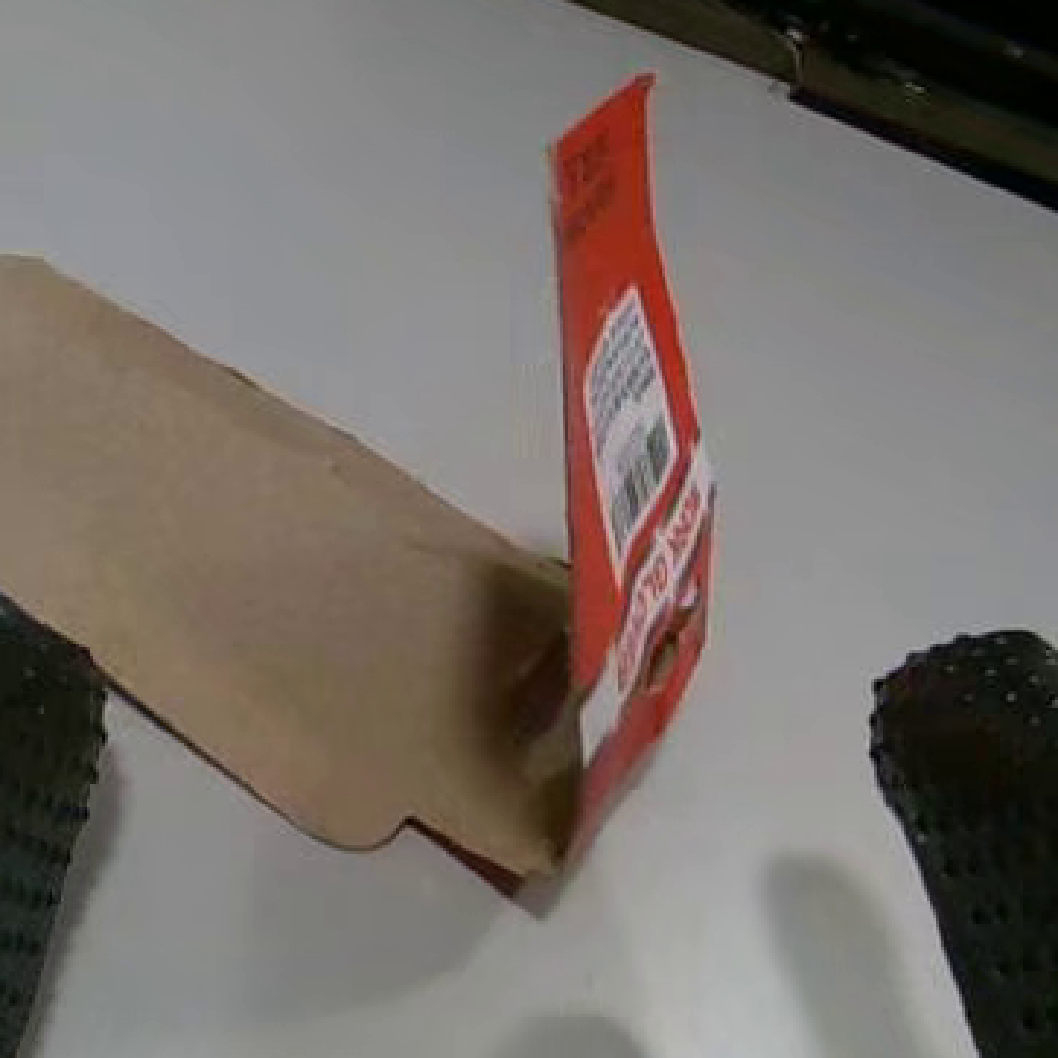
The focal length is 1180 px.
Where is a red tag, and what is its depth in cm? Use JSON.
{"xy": [639, 482], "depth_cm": 11.6}
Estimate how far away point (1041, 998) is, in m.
0.075
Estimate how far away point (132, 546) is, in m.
0.131
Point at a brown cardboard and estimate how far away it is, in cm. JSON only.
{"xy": [316, 619], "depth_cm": 13.3}
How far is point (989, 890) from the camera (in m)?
0.082
